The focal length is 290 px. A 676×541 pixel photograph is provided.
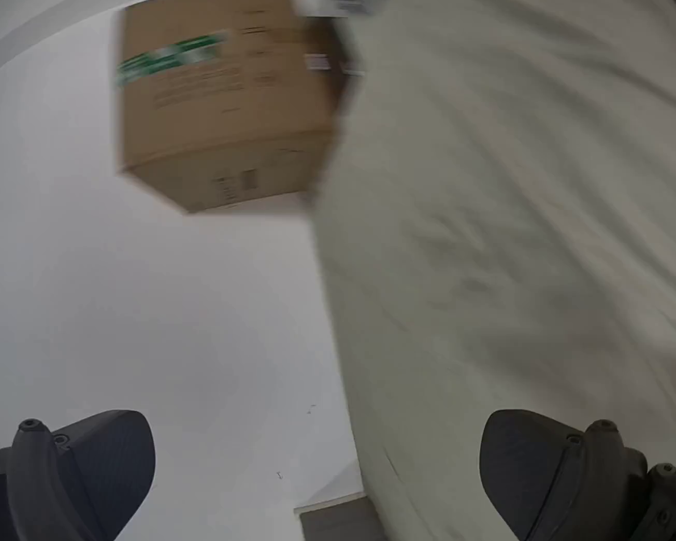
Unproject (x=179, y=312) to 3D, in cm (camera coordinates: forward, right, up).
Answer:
(108.8, -65.2, -17.4)

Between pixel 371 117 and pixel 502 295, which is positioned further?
pixel 371 117

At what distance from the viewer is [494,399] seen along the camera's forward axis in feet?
1.04

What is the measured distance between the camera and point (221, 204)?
3.542 feet

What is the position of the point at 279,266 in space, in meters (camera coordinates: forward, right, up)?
(1.184, -0.236, 0.018)

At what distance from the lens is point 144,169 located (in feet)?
1.75

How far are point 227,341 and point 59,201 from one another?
104.3 centimetres

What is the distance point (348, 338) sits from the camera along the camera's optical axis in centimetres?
105.7

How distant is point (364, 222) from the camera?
65.8 centimetres

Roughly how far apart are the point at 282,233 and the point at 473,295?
3.109ft

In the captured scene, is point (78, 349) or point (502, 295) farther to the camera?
point (78, 349)

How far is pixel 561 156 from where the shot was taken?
7.08 inches

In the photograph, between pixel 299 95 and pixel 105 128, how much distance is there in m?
1.07

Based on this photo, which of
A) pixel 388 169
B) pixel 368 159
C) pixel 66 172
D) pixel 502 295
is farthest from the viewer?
pixel 66 172

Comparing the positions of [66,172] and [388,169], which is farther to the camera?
[66,172]

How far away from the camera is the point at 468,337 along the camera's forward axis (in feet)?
1.20

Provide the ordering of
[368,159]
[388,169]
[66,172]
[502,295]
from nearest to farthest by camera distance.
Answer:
[502,295]
[388,169]
[368,159]
[66,172]

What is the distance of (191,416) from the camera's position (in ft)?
3.63

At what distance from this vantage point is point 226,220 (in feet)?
3.70

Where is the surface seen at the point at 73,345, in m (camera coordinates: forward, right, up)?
(0.958, -1.213, -0.344)

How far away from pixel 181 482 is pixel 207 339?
831mm

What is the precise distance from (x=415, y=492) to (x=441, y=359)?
45.1cm

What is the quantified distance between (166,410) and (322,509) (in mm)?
910
